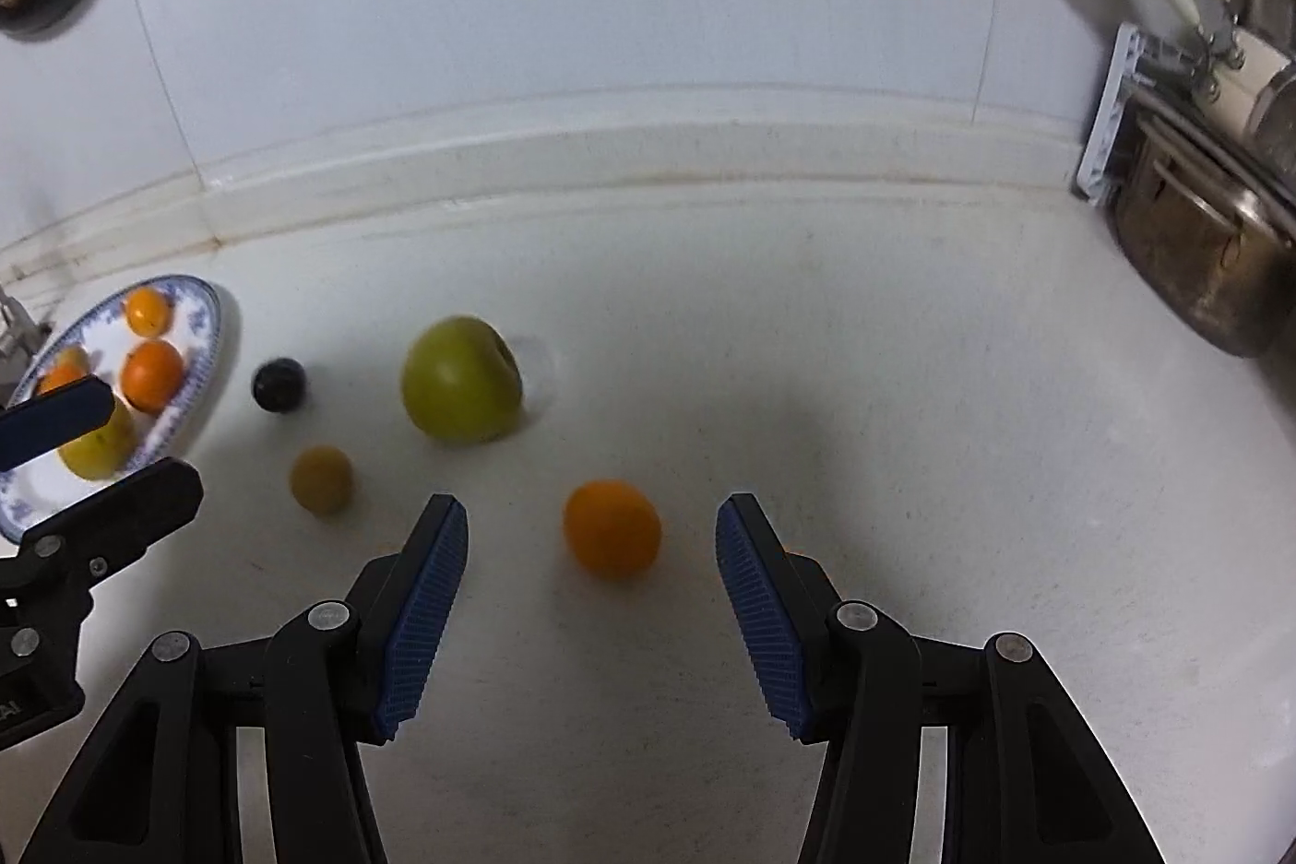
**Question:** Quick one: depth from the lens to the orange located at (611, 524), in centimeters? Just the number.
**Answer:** 17

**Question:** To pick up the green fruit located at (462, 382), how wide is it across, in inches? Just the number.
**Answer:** 2

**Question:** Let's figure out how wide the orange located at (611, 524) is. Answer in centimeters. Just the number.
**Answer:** 3

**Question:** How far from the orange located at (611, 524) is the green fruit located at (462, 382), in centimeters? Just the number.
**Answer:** 7

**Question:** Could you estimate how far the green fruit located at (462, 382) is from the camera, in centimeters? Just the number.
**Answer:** 20

